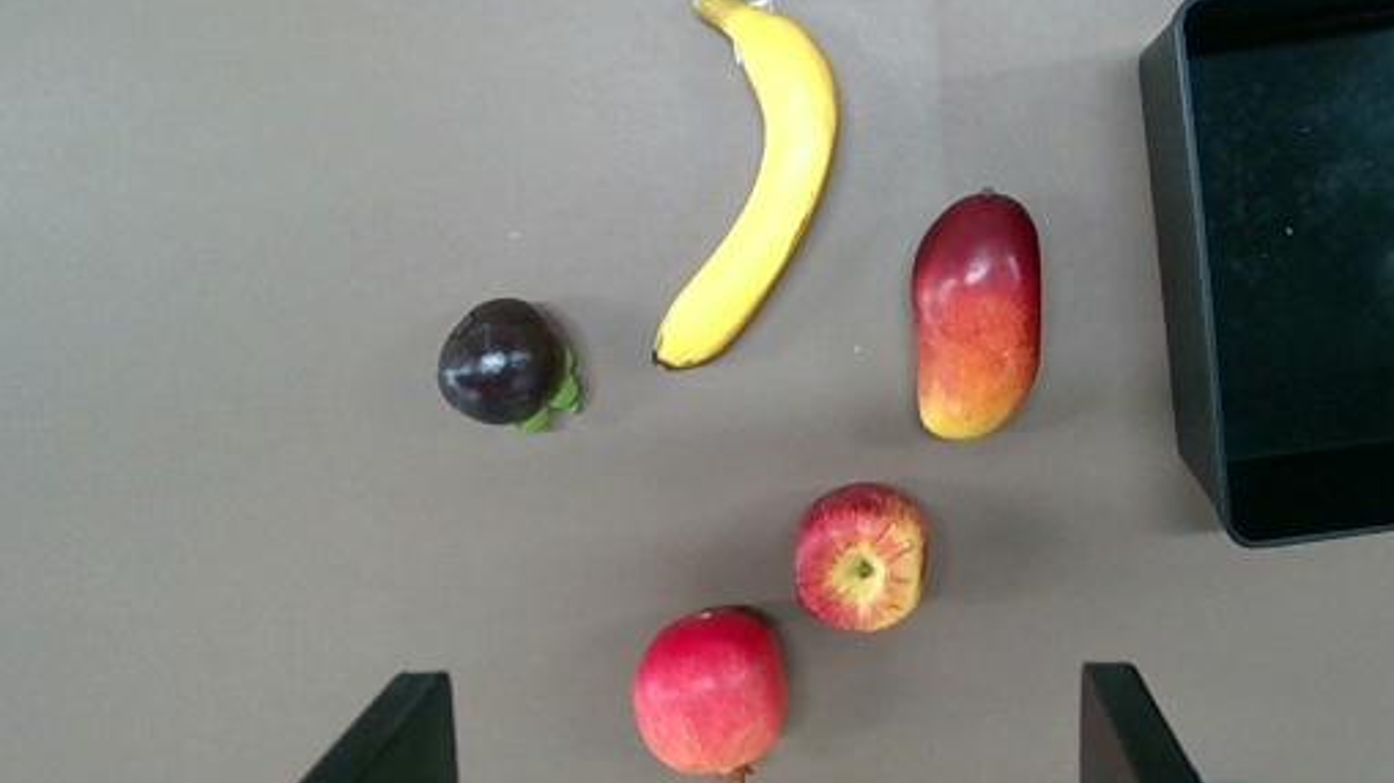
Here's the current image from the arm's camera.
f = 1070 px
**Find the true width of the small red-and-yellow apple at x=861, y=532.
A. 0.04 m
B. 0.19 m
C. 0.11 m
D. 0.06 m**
D

